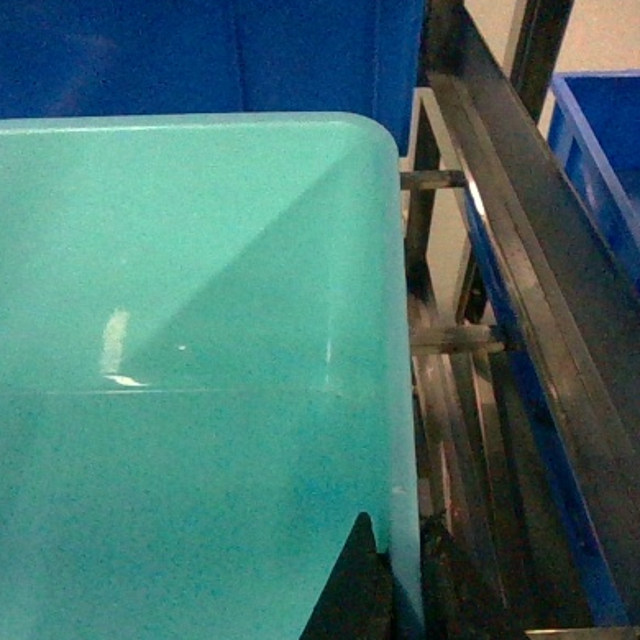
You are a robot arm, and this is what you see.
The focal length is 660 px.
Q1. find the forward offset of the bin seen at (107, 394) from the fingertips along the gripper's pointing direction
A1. 110 mm

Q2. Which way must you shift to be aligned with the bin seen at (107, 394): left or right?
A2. Left

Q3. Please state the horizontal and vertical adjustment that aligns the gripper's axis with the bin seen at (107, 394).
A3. 89 mm left, 45 mm down

